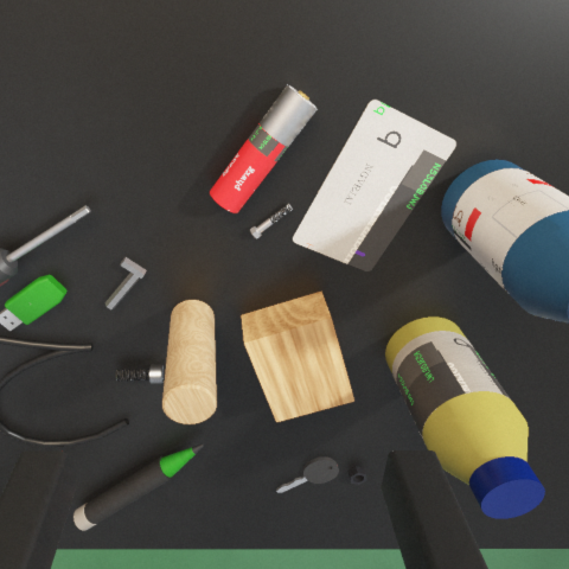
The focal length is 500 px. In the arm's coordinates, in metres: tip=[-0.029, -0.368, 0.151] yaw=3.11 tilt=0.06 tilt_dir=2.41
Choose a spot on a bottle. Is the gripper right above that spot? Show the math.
Bottle: pixel (537, 245)
Where the gripper would land: (215, 192)
Offset right in the image ≈ 0.131 m
Offset up in the image ≈ 0.006 m, after correcting for the viewing angle (in raw pixels, the point is below the landing spot)
Image right, in the arm's axes = (cos(yaw), sin(yaw)) = (cos(3.11), sin(3.11)) = (-1.000, 0.032)
Image up, in the arm's axes = (-sin(yaw), cos(yaw)) = (-0.032, -1.000)
Move = offset right × image right + offset up × image up = 0.131 × (-1.000, 0.032) + 0.006 × (-0.032, -1.000) = (-0.131, -0.002) m
New position = tip + move = (-0.029, -0.368) + (-0.131, -0.002) = (-0.160, -0.370) m
Distance to move = √((-0.131)² + (-0.002)²) = 0.131 m
Lined up (within 0.02 m)? 0.131 ≥ 0.02, so no
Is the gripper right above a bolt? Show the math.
Bolt: pixel (269, 222)
Where the gripper would land: (215, 192)
Offset right in the image ≈ 0.029 m
Offset up in the image ≈ -0.015 m
Image right, in the arm's axes = (cos(yaw), sin(yaw)) = (cos(3.11), sin(3.11)) = (-1.000, 0.032)
Image up, in the arm's axes = (-sin(yaw), cos(yaw)) = (-0.032, -1.000)
Move = offset right × image right + offset up × image up = 0.029 × (-1.000, 0.032) + (-0.015) × (-0.032, -1.000) = (-0.029, 0.016) m
New position = tip + move = (-0.029, -0.368) + (-0.029, 0.016) = (-0.058, -0.352) m
Distance to move = √((-0.029)² + 0.016²) = 0.033 m
Lined up (within 0.02 m)? 0.033 ≥ 0.02, so no
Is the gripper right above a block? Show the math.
Block: pixel (296, 357)
Where the gripper would land: (215, 192)
Offset right in the image ≈ 0.047 m
Offset up in the image ≈ -0.093 m
Image right, in the arm's axes = (cos(yaw), sin(yaw)) = (cos(3.11), sin(3.11)) = (-1.000, 0.032)
Image up, in the arm's axes = (-sin(yaw), cos(yaw)) = (-0.032, -1.000)
Move = offset right × image right + offset up × image up = 0.047 × (-1.000, 0.032) + (-0.093) × (-0.032, -1.000) = (-0.044, 0.095) m
New position = tip + move = (-0.029, -0.368) + (-0.044, 0.095) = (-0.073, -0.273) m
Distance to move = √((-0.044)² + 0.095²) = 0.105 m
Lined up (within 0.02 m)? 0.105 ≥ 0.02, so no
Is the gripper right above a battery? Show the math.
Battery: pixel (263, 148)
Where the gripper would land: (215, 192)
Offset right in the image ≈ 0.023 m
Offset up in the image ≈ 0.029 m
Image right, in the arm's axes = (cos(yaw), sin(yaw)) = (cos(3.11), sin(3.11)) = (-1.000, 0.032)
Image up, in the arm's axes = (-sin(yaw), cos(yaw)) = (-0.032, -1.000)
Move = offset right × image right + offset up × image up = 0.023 × (-1.000, 0.032) + 0.029 × (-0.032, -1.000) = (-0.024, -0.028) m
New position = tip + move = (-0.029, -0.368) + (-0.024, -0.028) = (-0.053, -0.396) m
Distance to move = √((-0.024)² + (-0.028)²) = 0.037 m
Lined up (within 0.02 m)? 0.037 ≥ 0.02, so no
